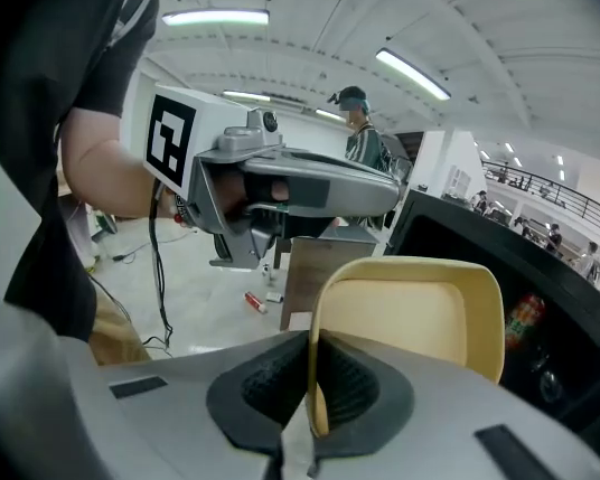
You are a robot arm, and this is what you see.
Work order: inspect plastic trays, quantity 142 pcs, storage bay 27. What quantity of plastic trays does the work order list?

142 pcs

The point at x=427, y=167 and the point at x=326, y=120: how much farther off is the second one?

4.7 feet

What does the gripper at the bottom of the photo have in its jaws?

It is pinching the edge of a pale yellow, rounded rectangular tray.

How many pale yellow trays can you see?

One

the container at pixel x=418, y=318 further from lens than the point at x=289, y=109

no

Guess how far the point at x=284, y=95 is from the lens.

13.2 feet

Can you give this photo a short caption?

A gripper holds a pale yellow tray beside a black bin while a person works with another handheld gripper in a large white room.

